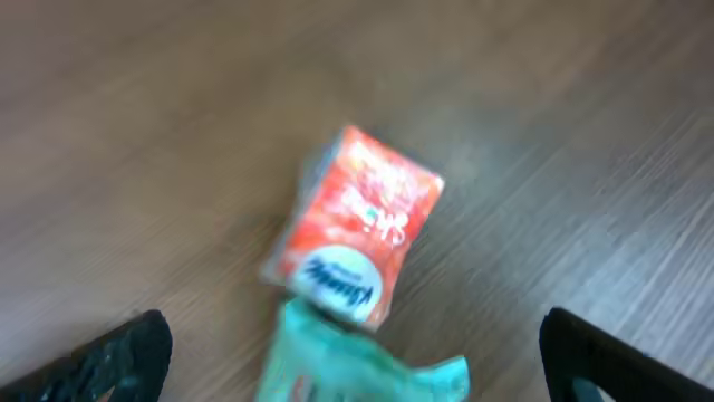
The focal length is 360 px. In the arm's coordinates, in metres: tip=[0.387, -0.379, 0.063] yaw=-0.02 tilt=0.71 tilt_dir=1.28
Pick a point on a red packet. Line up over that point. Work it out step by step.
Red packet: at (357, 228)
Where the gripper would land: (327, 313)
Error right in the picture ≈ 0.010 m
Error up in the picture ≈ 0.033 m
Picture right, in the arm's axes = (cos(yaw), sin(yaw)) = (cos(-0.02), sin(-0.02)) = (1.000, -0.020)
Picture up, in the arm's axes = (-sin(yaw), cos(yaw)) = (0.020, 1.000)
Move = error right × picture right + error up × picture up = 0.010 × (1.000, -0.020) + 0.033 × (0.020, 1.000) = (0.011, 0.033) m
New position = tip + move = (0.387, -0.379) + (0.011, 0.033) = (0.398, -0.346) m
Length of the move = √(0.011² + 0.033²) = 0.035 m
Already lined up (within 0.02 m)? 0.035 ≥ 0.02, so no
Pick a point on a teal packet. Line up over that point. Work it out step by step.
Teal packet: at (357, 363)
Where the gripper would land: (327, 313)
Error right in the picture ≈ 0.011 m
Error up in the picture ≈ -0.017 m
Picture right, in the arm's axes = (cos(yaw), sin(yaw)) = (cos(-0.02), sin(-0.02)) = (1.000, -0.020)
Picture up, in the arm's axes = (-sin(yaw), cos(yaw)) = (0.020, 1.000)
Move = error right × picture right + error up × picture up = 0.011 × (1.000, -0.020) + (-0.017) × (0.020, 1.000) = (0.011, -0.017) m
New position = tip + move = (0.387, -0.379) + (0.011, -0.017) = (0.398, -0.396) m
Length of the move = √(0.011² + (-0.017)²) = 0.02025 m
Already lined up (within 0.02 m)? 0.02025 ≥ 0.02, so no
